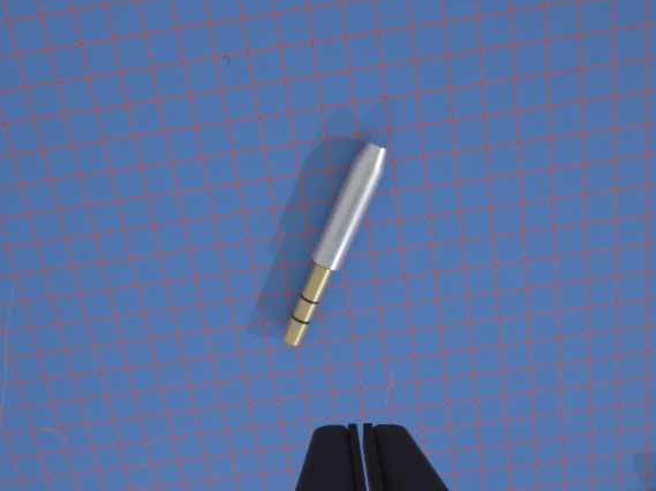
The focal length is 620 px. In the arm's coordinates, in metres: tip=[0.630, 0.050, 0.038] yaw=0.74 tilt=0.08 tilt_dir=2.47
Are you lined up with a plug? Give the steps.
Plug: pixel (338, 234)
Spot straight below the gripper: (332, 253)
Offset right in the image ≈ 0.002 m
Offset up in the image ≈ 0.006 m
Image right, in the arm's axes = (cos(yaw), sin(yaw)) = (cos(0.74), sin(0.74)) = (0.738, 0.674)
Image up, in the arm's axes = (-sin(yaw), cos(yaw)) = (-0.674, 0.738)
Move = offset right * image right + offset up * image up = 0.002 * (0.738, 0.674) + 0.006 * (-0.674, 0.738) = (-0.003, 0.006) m
Target = tip + move = (0.630, 0.050) + (-0.003, 0.006) = (0.627, 0.056) m
Length of the move = sqrt((-0.003)^2 + 0.006^2) = 0.007 m
Lined up (within 0.02 m)? 0.007 < 0.02, so yes
